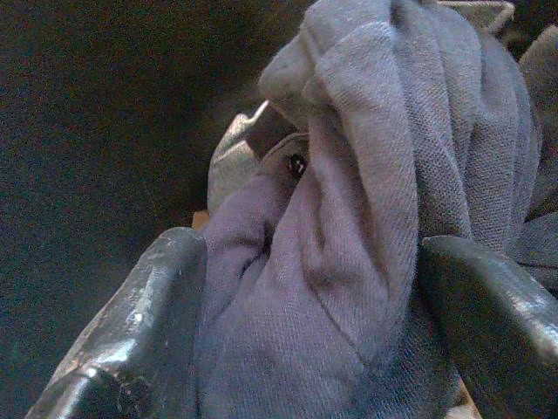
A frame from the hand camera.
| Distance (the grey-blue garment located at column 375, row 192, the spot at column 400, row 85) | 1.1 inches. |
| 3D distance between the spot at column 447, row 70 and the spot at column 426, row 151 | 1.2 inches. |
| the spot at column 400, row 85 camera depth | 3.6 inches. |
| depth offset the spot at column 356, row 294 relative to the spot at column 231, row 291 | -1.1 inches. |
